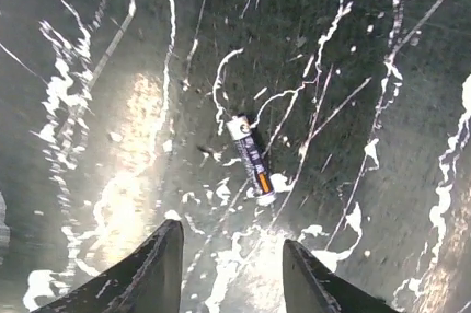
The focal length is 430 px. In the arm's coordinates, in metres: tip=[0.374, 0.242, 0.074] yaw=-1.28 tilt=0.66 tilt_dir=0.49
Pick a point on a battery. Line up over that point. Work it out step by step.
Battery: pixel (239, 128)
Spot straight below the gripper: (251, 205)
Error right in the image ≈ -0.005 m
Error up in the image ≈ 0.038 m
Image right, in the arm's axes = (cos(yaw), sin(yaw)) = (cos(-1.28), sin(-1.28)) = (0.287, -0.958)
Image up, in the arm's axes = (-sin(yaw), cos(yaw)) = (0.958, 0.287)
Move = error right × image right + error up × image up = -0.005 × (0.287, -0.958) + 0.038 × (0.958, 0.287) = (0.035, 0.016) m
Target = tip + move = (0.374, 0.242) + (0.035, 0.016) = (0.409, 0.258) m
Distance to move = √(0.035² + 0.016²) = 0.038 m
Lined up before moving (within 0.02 m)? 0.038 ≥ 0.02, so no
